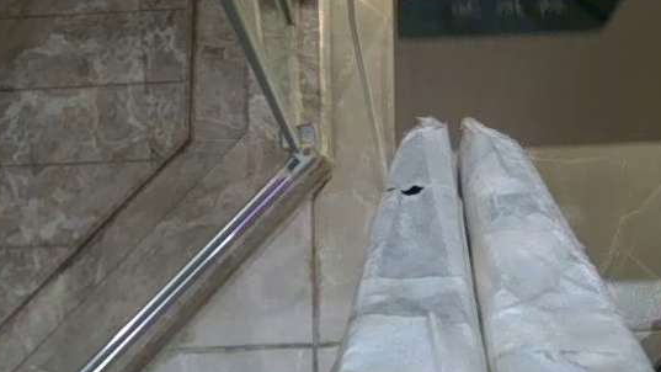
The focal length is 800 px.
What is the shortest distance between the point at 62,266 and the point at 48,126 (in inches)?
5.42

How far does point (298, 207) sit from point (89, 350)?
0.222 m

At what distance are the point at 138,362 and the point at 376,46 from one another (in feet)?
1.242

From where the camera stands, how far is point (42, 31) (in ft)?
2.578

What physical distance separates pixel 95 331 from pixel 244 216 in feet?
0.528

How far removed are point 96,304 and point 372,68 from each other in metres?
0.344

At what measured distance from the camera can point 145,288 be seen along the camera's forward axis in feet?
2.293

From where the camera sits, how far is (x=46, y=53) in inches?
30.62

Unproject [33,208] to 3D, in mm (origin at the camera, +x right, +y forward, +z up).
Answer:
(-269, 725, -21)

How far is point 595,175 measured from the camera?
738mm

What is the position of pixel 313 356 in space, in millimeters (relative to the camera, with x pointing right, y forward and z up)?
(-17, 703, -152)

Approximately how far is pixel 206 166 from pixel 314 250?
0.127 metres

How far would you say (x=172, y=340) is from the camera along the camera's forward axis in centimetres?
71.0

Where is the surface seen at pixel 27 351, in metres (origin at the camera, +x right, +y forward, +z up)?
(-0.260, 0.685, -0.142)

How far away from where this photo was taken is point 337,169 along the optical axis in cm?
75.9

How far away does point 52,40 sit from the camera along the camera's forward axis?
30.81 inches

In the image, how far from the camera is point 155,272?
0.704m

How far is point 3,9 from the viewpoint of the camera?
2.606 ft
